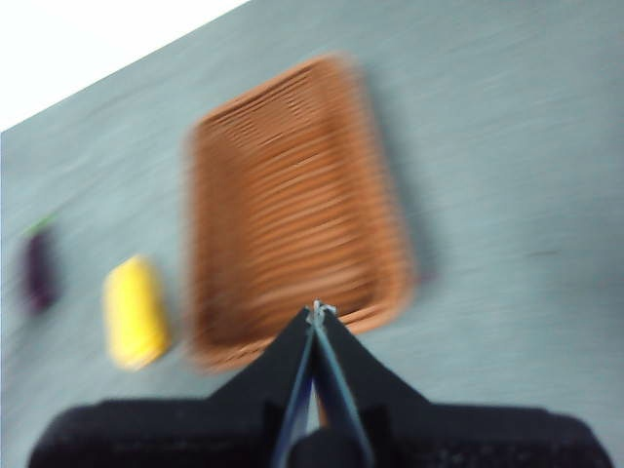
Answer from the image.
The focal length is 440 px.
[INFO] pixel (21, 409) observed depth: 515 mm.
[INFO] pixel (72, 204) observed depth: 659 mm.
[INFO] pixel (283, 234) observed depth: 437 mm.
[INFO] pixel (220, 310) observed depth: 393 mm.
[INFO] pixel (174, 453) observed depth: 53 mm.
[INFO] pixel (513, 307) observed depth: 329 mm.
